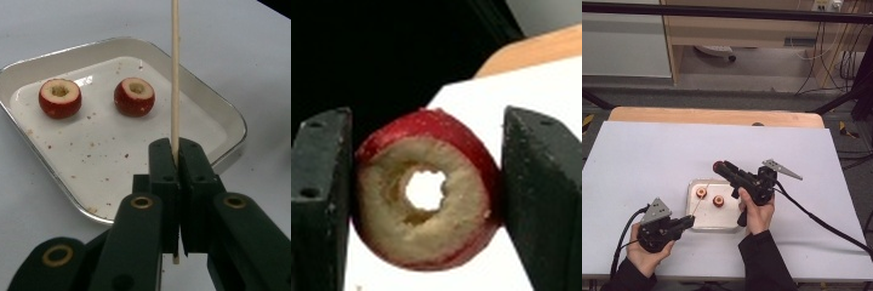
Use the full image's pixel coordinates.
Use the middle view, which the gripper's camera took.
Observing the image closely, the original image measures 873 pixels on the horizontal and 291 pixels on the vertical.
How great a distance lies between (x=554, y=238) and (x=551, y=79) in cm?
42.1

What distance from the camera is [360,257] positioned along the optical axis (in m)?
0.456

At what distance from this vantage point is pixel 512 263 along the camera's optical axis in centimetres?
33.1

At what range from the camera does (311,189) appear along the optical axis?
0.246 feet

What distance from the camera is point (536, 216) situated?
8.8cm

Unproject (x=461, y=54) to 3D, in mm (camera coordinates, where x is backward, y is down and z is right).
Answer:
(-1752, -298, 76)

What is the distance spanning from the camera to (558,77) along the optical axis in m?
0.482

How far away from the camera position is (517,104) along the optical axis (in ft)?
1.616

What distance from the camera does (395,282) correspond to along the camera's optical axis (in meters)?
0.396

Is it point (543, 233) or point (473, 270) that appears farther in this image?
point (473, 270)

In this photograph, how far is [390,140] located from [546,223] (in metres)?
0.031

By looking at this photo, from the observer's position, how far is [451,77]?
1.726m

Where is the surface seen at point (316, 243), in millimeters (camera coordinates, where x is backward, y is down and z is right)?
(-72, 13, -17)

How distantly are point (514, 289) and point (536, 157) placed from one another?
0.241m

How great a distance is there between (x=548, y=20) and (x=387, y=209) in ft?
6.507
